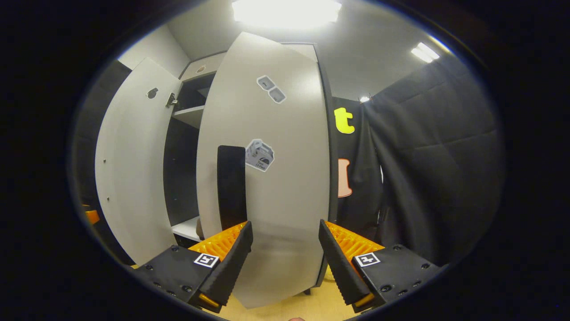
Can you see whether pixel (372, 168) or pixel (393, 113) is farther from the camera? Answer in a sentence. Comparing pixel (393, 113) and pixel (372, 168), the more distant object is pixel (372, 168).
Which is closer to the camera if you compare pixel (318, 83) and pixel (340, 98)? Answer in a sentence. Checking pixel (318, 83) against pixel (340, 98), the one with less depth is pixel (318, 83).
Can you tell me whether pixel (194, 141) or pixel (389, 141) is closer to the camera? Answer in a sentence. Between pixel (194, 141) and pixel (389, 141), the one that comes first in depth is pixel (194, 141).
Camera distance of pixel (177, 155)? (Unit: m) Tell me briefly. The picture puts pixel (177, 155) at a depth of 0.41 m.
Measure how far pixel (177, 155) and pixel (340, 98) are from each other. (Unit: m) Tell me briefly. Going straight from pixel (177, 155) to pixel (340, 98) covers 1.42 m.
